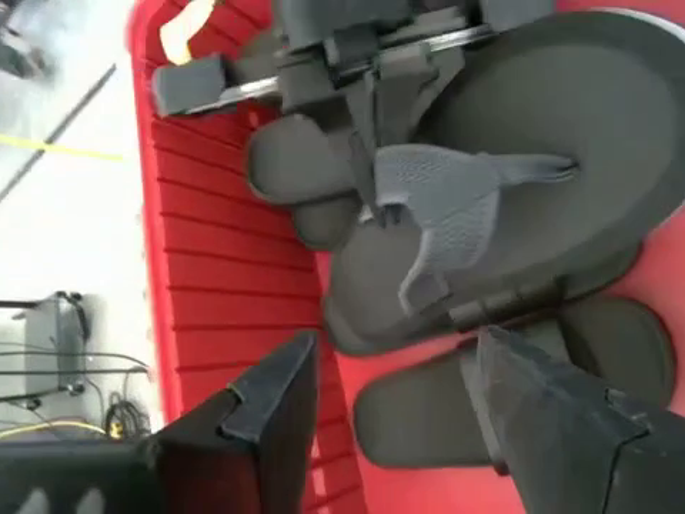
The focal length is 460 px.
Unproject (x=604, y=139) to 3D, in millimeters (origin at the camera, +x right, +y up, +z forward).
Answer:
(124, 56, 214)

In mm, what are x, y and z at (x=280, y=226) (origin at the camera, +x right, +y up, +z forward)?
(-65, 32, 488)

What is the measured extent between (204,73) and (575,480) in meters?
0.202

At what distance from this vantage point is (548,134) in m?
0.231

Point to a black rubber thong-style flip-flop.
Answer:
(523, 216)

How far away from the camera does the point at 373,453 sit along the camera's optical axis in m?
0.410

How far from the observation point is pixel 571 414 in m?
0.066

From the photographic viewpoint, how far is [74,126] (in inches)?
112.22

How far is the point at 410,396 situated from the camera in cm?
39.8

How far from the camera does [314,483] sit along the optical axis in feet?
1.291

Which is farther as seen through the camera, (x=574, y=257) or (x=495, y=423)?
(x=574, y=257)

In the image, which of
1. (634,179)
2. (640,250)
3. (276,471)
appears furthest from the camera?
(640,250)

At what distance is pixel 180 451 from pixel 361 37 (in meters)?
0.197

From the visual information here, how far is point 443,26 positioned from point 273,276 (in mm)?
295

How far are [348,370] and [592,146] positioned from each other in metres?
0.319

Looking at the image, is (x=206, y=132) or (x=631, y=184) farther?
(x=206, y=132)

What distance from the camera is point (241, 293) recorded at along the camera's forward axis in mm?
414

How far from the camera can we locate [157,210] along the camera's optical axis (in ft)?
1.243
